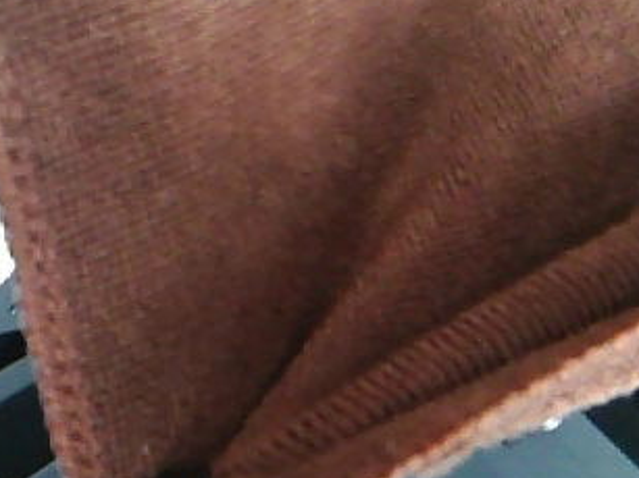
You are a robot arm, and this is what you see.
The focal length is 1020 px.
Operator: Does pixel 15,350 sit beyond the 0.6 m mark from the camera?
Robot: no
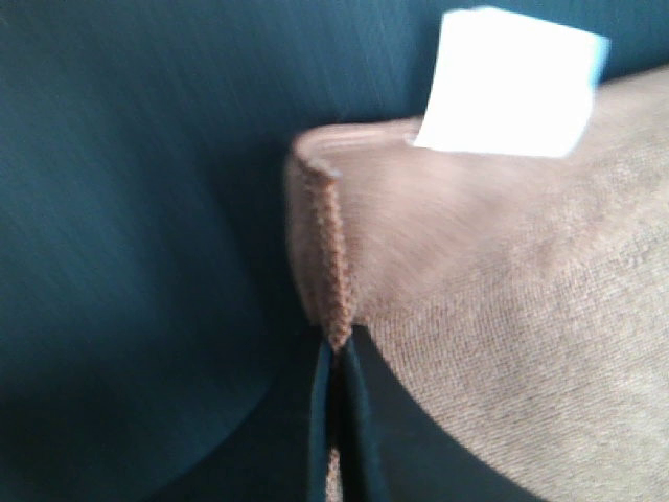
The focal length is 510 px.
Operator: Does pixel 164,429 sit beyond the 0.2 m mark from the camera?
Robot: no
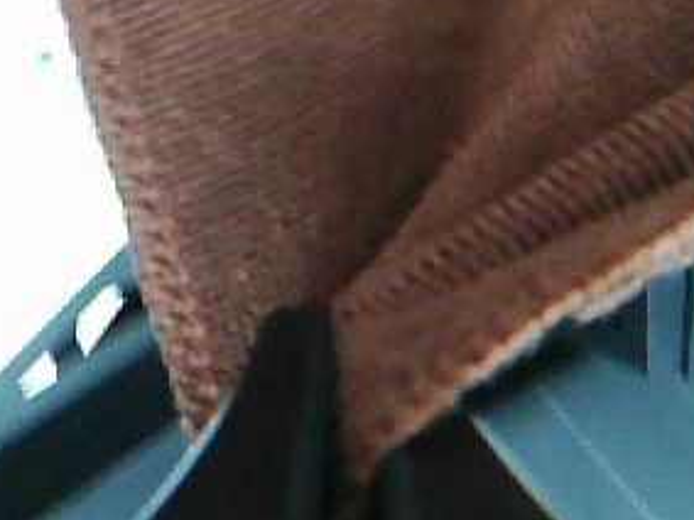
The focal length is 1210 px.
Operator: Does pixel 641,469 sit beyond the 0.2 m mark from the camera?
Robot: yes
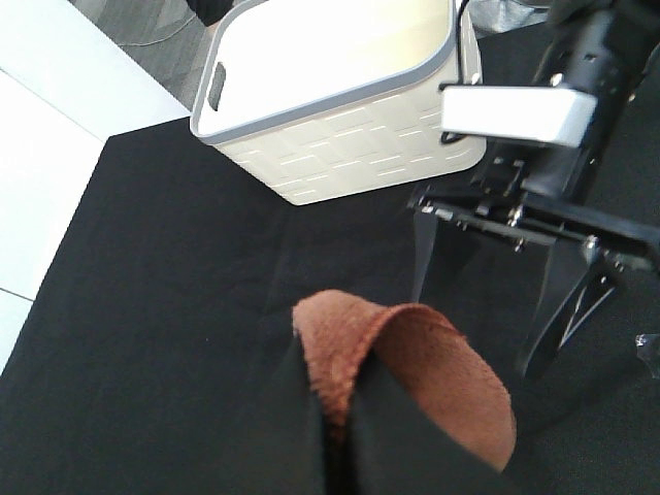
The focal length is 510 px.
Operator: Does pixel 542,395 sit beyond the 0.4 m mark from the camera?
Robot: yes
